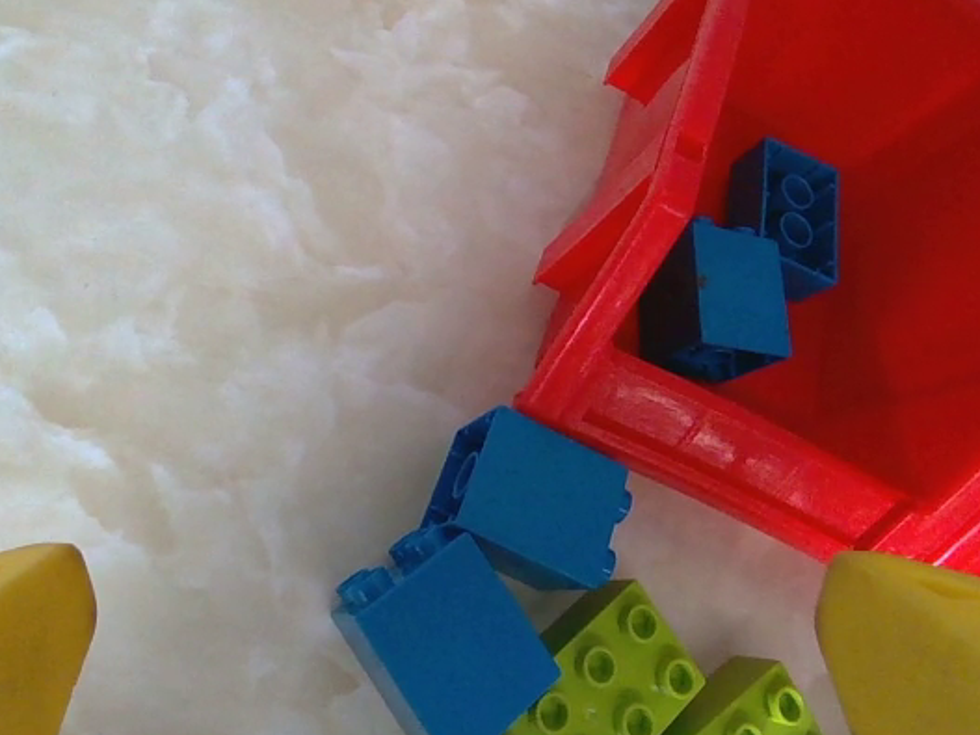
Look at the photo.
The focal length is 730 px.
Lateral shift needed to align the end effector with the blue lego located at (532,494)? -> About 0.7 in right, I think.
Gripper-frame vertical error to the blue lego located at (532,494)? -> In the gripper's frame, the vertical correction needed to align with the blue lego located at (532,494) is 1.7 in down.
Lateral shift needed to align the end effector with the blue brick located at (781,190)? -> About 4.4 in right, I think.
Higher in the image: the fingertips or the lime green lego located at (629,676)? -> In the image, the fingertips appear higher than the lime green lego located at (629,676).
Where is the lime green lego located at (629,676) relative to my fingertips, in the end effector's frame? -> You'd move 1.7 in right, 3.4 in down and 2.1 in forward.
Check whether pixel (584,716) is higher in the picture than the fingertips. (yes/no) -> No.
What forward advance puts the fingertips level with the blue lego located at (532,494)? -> Roughly 2.8 in ahead of the tips.
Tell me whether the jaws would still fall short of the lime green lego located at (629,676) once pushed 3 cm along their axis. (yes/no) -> Yes
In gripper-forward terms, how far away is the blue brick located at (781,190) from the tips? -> That'd be 6.8 in.
